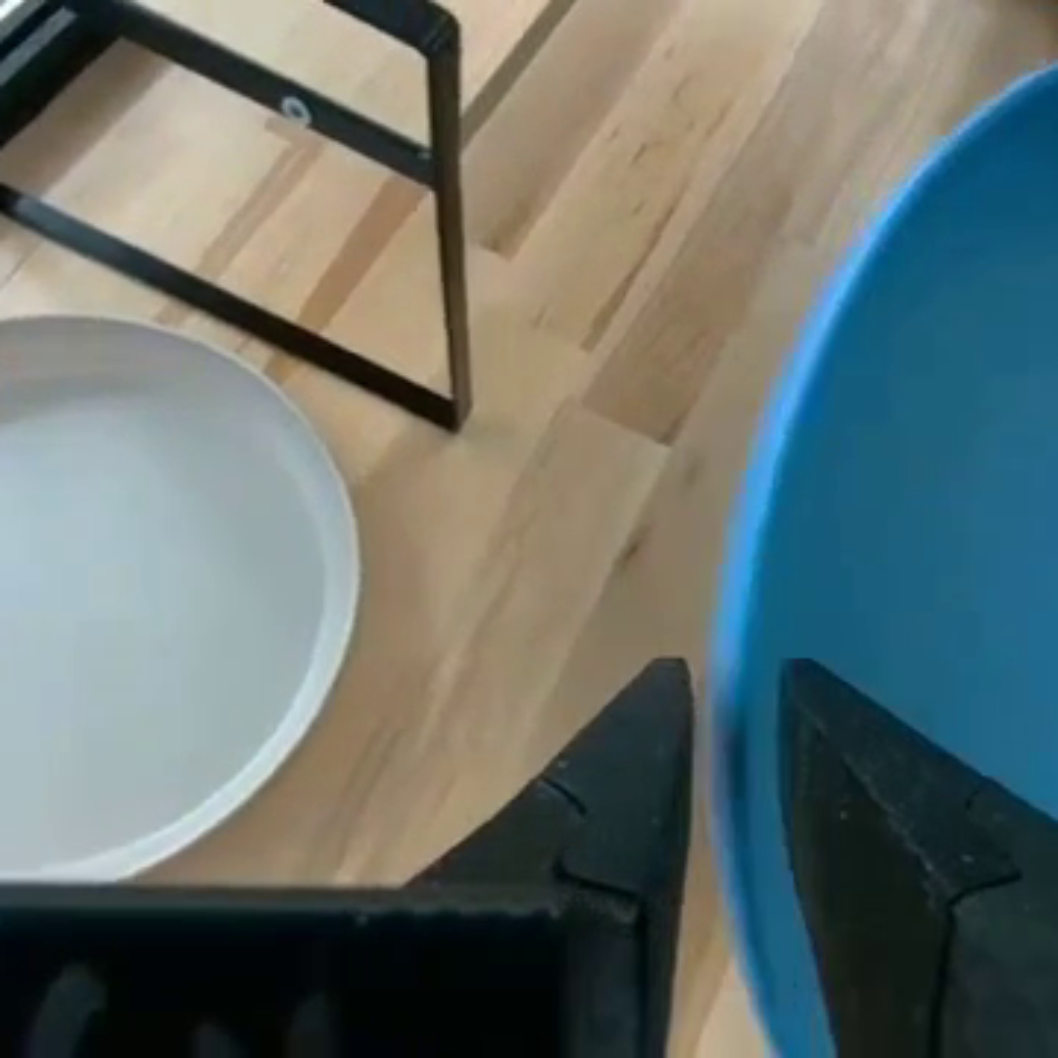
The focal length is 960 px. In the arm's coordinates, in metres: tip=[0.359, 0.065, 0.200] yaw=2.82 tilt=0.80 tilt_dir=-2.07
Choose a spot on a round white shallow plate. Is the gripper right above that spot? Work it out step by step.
Round white shallow plate: pixel (36, 533)
Going straight down, the gripper lands at: (739, 710)
Error right in the picture: about -0.179 m
Error up in the picture: about 0.102 m
Picture right, in the arm's axes = (cos(yaw), sin(yaw)) = (cos(2.82), sin(2.82)) = (-0.949, 0.316)
Picture up, in the arm's axes = (-sin(yaw), cos(yaw)) = (-0.316, -0.949)
Move = error right * picture right + error up * picture up = -0.179 * (-0.949, 0.316) + 0.102 * (-0.316, -0.949) = (0.138, -0.153) m
New position = tip + move = (0.359, 0.065) + (0.138, -0.153) = (0.497, -0.088) m
Distance to move = sqrt(0.138^2 + (-0.153)^2) = 0.206 m
Lined up (within 0.02 m)? 0.206 >= 0.02, so no
